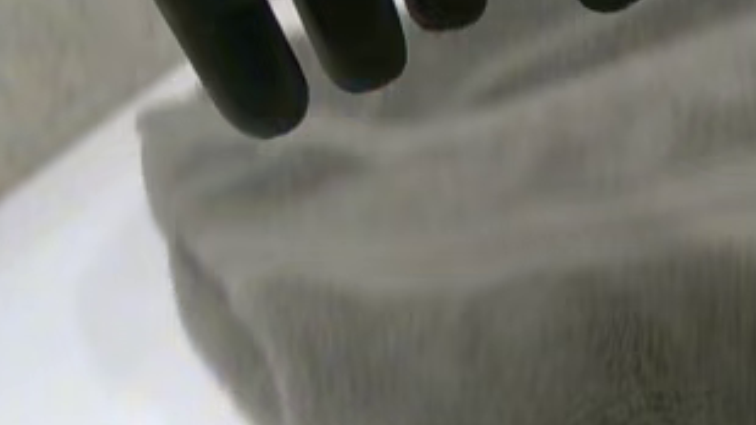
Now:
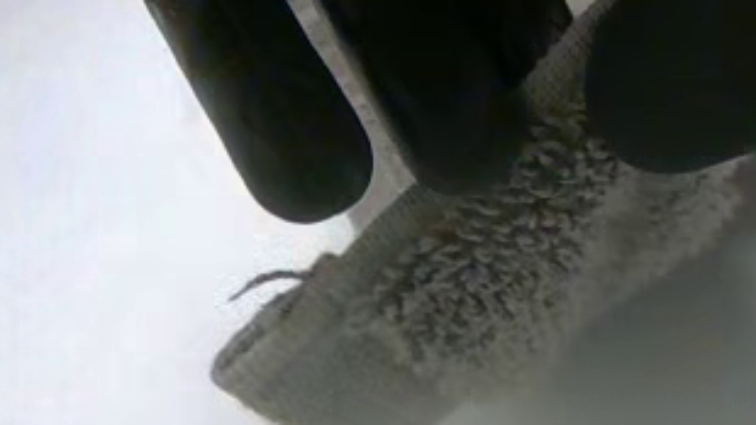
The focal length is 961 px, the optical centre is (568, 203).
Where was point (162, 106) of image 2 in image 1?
out of view
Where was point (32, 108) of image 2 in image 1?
out of view
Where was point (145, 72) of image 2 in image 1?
out of view
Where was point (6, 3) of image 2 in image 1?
out of view
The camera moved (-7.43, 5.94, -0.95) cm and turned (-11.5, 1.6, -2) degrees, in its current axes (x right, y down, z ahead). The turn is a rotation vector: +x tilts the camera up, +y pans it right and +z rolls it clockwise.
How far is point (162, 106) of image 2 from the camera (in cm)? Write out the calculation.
Match in image 1: out of view, so can't triangulate
Depth ~ 38.7 cm
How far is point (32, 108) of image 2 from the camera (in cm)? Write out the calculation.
Match in image 1: out of view, so can't triangulate
Depth ~ 45.4 cm
